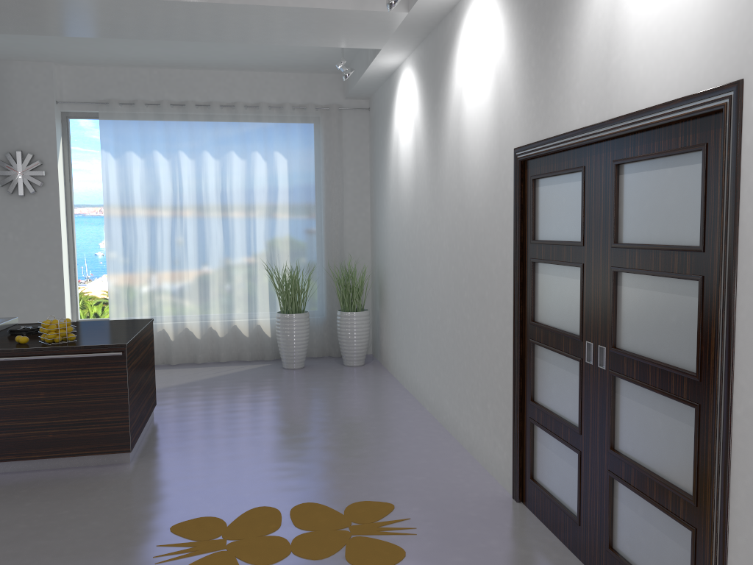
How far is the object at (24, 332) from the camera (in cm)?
497.5
